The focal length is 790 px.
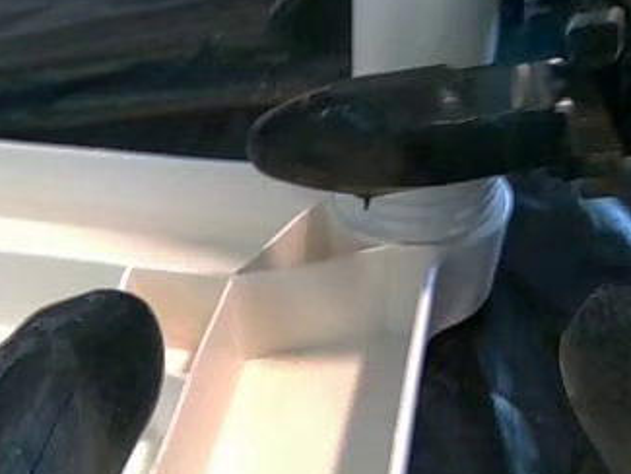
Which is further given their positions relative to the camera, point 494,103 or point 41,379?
point 494,103

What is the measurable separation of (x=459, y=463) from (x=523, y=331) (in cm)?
5.5

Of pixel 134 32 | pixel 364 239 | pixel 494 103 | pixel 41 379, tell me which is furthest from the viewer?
pixel 134 32

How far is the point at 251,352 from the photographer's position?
22.9 centimetres

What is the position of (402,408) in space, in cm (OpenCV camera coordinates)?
(2.1, 4.1, 19.1)

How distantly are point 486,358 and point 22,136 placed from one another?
0.207m

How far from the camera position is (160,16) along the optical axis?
40.4cm

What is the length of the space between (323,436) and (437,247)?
0.063 metres

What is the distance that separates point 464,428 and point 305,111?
3.80 inches

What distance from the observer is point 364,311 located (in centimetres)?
23.0

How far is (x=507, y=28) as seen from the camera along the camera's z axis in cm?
20.4

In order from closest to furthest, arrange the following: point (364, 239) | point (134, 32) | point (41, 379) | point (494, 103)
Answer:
point (41, 379)
point (494, 103)
point (364, 239)
point (134, 32)

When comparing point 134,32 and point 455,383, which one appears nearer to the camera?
point 455,383

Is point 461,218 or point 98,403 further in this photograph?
point 461,218

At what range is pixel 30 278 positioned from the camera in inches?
9.25

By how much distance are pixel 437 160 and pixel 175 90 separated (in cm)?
19.5

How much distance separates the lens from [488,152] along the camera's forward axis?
181 millimetres

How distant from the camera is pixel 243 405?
0.217 metres

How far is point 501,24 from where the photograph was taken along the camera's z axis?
0.670ft

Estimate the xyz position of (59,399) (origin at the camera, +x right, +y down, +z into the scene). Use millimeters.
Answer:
(-24, 15, 73)

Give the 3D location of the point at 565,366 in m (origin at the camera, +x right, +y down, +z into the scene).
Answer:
(0.033, 0.017, 0.104)

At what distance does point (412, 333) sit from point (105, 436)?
0.452ft

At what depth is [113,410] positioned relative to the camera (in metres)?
0.085
